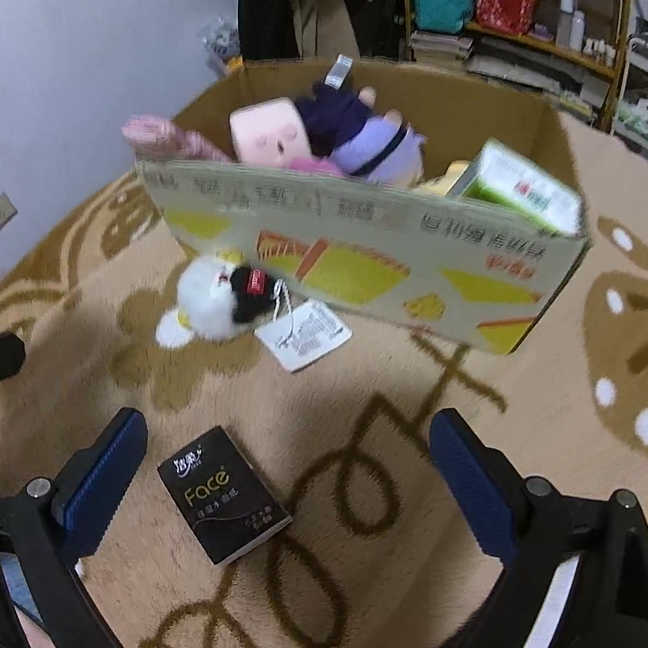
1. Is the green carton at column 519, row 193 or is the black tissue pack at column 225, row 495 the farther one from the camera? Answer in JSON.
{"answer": "black tissue pack"}
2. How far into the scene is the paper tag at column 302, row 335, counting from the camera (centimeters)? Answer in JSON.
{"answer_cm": 22.8}
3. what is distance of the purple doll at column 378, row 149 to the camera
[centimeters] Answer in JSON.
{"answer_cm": 22.7}
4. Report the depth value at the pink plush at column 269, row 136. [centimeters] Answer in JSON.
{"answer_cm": 23.6}
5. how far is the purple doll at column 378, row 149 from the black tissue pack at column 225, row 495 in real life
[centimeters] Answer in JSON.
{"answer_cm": 23.5}
